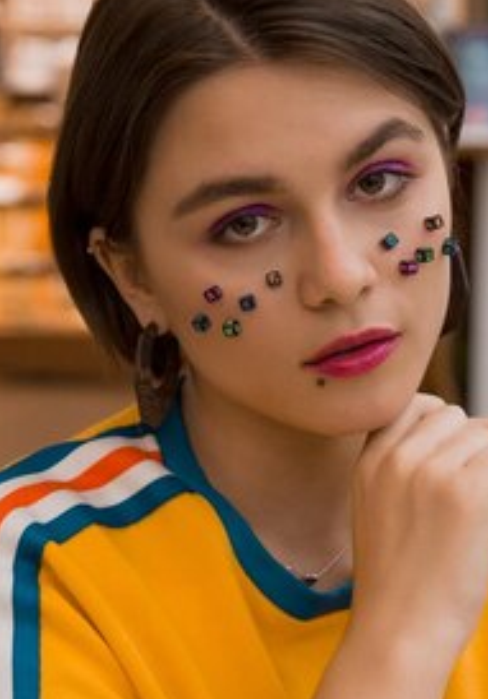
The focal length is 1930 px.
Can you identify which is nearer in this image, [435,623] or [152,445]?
[435,623]

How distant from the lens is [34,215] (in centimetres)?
939

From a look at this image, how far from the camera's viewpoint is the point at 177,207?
1036 millimetres

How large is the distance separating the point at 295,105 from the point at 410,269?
106 mm

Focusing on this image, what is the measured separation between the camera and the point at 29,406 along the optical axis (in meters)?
8.53

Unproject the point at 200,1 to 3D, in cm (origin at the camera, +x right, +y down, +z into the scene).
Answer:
(-2, -18, 104)

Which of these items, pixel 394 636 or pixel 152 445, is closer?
pixel 394 636

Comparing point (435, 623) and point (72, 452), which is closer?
point (435, 623)

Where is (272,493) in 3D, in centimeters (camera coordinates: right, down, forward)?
(2, 8, 113)

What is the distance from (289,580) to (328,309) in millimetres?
166

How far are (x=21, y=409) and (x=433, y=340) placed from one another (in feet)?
24.6

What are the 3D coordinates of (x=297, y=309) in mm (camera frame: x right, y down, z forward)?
(28, -20, 1008)

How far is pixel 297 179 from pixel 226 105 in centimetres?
6

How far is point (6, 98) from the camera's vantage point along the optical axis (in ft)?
31.9

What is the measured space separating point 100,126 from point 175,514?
218mm

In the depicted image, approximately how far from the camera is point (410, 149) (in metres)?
1.04

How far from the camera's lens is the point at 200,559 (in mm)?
1068

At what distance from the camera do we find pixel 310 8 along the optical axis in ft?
3.38

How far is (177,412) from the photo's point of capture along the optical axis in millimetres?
1165

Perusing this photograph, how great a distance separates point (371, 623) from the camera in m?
0.96

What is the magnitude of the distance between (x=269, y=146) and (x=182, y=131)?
2.0 inches
